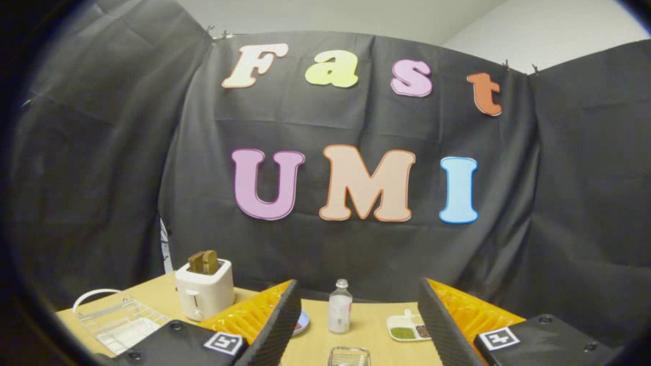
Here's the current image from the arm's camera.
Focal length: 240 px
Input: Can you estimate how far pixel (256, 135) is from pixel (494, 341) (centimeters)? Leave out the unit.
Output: 102.5
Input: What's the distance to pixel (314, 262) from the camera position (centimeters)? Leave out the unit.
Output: 86.8
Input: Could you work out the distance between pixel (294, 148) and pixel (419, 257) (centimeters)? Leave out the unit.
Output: 70.2
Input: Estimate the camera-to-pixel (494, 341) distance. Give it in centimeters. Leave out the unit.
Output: 4.9
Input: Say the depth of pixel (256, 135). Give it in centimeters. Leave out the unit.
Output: 96.4
